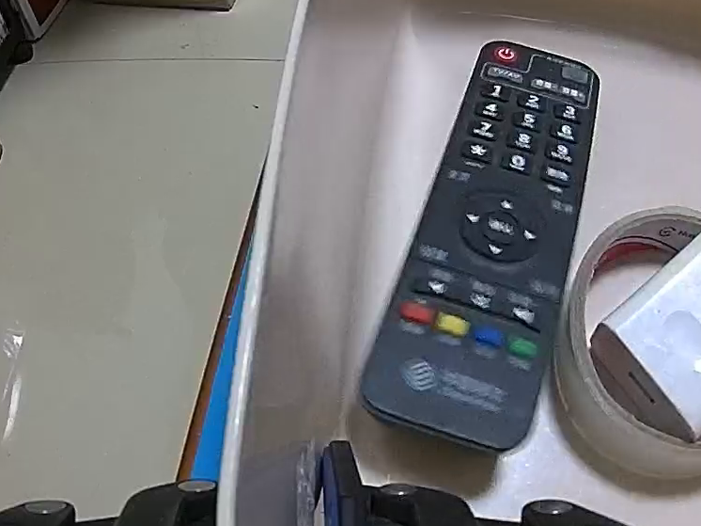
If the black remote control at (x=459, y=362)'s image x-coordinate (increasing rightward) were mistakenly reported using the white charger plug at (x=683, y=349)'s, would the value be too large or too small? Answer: too large
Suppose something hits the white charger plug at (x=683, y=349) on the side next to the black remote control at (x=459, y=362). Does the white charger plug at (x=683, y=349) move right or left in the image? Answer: right
